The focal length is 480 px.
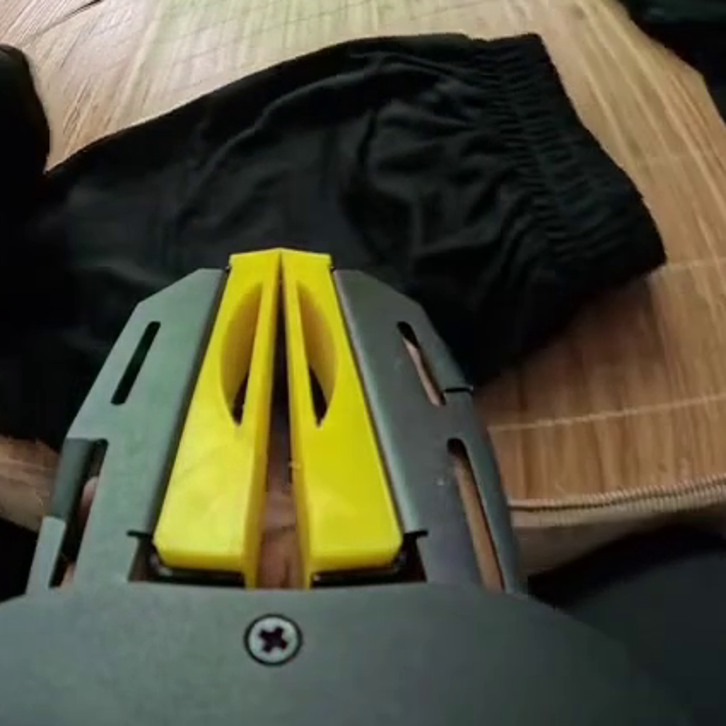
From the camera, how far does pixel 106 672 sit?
0.04 m

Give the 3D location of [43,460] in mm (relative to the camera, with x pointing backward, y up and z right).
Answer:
(-281, -76, -216)

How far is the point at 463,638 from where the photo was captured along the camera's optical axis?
0.05 metres

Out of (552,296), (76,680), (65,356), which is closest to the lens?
(76,680)

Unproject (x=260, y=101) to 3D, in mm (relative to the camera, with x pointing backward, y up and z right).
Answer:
(-320, 198, -75)

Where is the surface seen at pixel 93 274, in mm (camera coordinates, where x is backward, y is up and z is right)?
(-302, 60, -194)

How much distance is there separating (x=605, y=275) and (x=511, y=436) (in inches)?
3.24

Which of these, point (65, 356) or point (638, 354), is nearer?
point (638, 354)

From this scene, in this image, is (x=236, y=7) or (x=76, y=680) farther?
(x=236, y=7)

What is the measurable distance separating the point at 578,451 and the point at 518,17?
0.32 metres

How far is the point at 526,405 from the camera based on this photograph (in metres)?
0.22

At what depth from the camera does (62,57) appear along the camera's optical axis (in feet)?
1.74

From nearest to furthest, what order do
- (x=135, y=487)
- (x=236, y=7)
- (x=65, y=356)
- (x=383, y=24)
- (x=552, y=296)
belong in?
(x=135, y=487) < (x=552, y=296) < (x=65, y=356) < (x=383, y=24) < (x=236, y=7)

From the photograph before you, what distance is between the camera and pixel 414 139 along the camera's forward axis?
0.817ft

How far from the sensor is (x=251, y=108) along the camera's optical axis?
324 mm

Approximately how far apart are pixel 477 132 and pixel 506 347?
11.7 centimetres

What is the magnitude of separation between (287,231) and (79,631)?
0.859 ft

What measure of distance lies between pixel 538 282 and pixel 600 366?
0.05 meters

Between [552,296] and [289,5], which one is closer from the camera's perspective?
[552,296]

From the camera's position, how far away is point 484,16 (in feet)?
1.03

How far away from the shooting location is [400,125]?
257 millimetres

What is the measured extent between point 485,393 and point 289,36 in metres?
0.37

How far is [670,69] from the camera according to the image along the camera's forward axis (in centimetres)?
25.3
